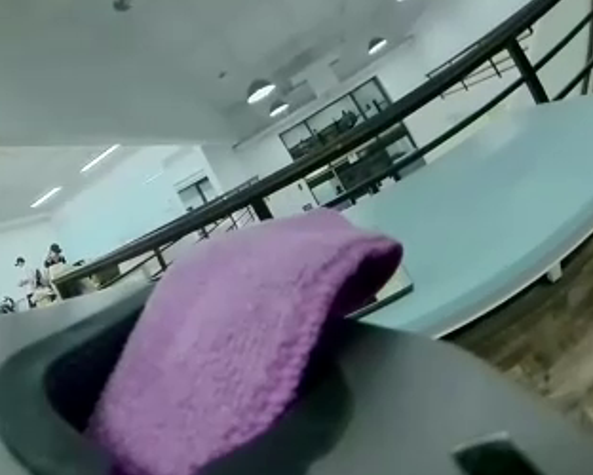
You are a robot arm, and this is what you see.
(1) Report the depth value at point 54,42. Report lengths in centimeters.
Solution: 168.8cm.
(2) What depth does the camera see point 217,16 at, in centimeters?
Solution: 318.1cm from the camera.
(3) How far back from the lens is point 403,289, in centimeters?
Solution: Maybe 55.5cm.
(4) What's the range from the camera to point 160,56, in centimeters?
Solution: Approximately 328.4cm.
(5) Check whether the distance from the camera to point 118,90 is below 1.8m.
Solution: no
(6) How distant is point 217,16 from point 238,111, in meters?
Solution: Around 2.994m, point to point.
